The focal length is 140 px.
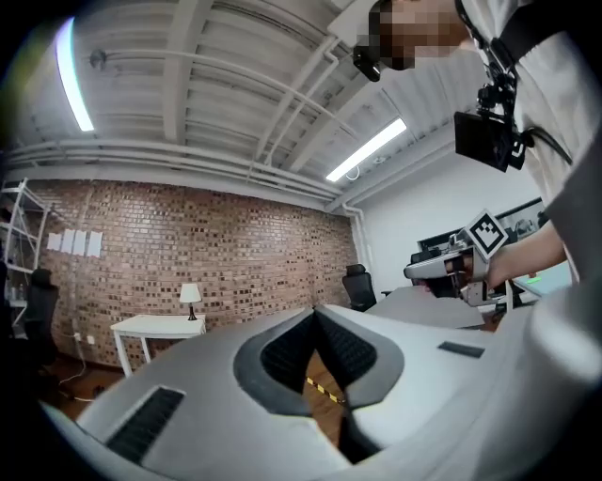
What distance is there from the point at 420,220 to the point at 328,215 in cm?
175.0

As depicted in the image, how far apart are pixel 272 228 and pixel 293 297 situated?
1.07m

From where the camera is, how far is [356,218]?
2.89 metres

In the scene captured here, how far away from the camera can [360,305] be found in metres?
1.48

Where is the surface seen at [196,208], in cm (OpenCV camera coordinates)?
(-142.3, -36.6, 149.7)

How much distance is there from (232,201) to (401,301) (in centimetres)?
230.0

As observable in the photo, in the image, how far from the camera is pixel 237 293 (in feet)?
5.06

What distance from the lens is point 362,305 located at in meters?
1.47

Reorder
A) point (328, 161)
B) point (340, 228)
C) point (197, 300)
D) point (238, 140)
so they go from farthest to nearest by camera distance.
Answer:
point (340, 228) → point (328, 161) → point (238, 140) → point (197, 300)

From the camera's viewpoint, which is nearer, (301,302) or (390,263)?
(301,302)

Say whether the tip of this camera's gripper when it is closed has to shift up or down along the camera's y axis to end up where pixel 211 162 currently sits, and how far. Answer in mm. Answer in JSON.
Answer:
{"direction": "up", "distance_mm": 951}

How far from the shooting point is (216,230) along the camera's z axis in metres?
1.60

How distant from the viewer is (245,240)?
178.5cm

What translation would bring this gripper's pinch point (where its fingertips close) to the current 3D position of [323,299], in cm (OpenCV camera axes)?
(24.1, 99.5, 212.7)

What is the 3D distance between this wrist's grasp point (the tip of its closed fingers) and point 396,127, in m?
1.64

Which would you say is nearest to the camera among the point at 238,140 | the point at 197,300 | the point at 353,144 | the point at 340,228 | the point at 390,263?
the point at 197,300

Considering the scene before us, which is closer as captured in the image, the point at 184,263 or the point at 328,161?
the point at 184,263

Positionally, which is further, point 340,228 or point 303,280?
point 340,228

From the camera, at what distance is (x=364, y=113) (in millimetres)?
1349

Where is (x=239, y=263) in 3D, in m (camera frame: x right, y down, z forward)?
(-0.870, 0.338, 1.661)

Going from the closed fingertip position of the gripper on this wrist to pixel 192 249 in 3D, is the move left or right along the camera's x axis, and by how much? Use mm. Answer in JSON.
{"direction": "left", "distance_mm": 1358}

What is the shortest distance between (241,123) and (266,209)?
1233mm

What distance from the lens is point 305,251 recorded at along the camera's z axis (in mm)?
2309

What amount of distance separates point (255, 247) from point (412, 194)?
9.084 ft

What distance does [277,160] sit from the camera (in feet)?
6.78

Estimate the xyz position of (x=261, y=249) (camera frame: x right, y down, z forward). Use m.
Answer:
(-0.651, 0.174, 1.882)

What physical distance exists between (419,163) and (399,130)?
0.90 m
